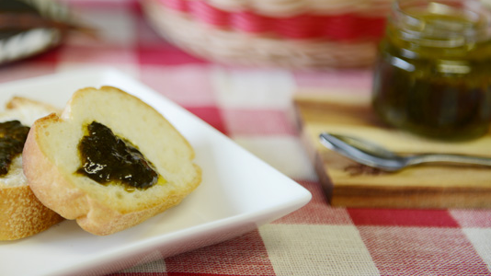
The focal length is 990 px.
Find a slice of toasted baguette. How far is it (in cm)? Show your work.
Location: (109, 197)
Opposite edges: (23, 155), (199, 169)
Size in the image = √((199 - 23)² + (169 - 155)²) = 177 px
True size ≈ 6.8 cm
Distance from the camera = focal length · true size / size in the image = 990 · 6.8 / 177 = 38.0 cm
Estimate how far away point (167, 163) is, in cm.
39.8
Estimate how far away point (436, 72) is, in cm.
44.6
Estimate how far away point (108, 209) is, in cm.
36.0
